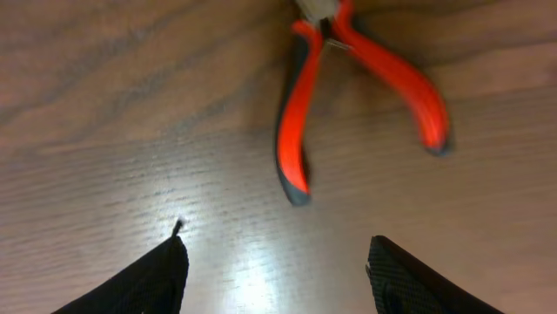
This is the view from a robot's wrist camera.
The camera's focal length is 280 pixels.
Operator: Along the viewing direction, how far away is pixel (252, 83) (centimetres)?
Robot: Pixel (252, 83) sits about 12.8 cm away.
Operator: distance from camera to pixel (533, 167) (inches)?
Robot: Close to 5.5 in.
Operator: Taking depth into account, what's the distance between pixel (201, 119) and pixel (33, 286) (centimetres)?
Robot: approx 14.0 cm
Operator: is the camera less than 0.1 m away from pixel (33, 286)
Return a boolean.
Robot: false
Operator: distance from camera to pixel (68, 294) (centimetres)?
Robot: Roughly 16.1 cm.
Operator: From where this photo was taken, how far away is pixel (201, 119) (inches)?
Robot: Pixel (201, 119) sits about 5.2 in away.
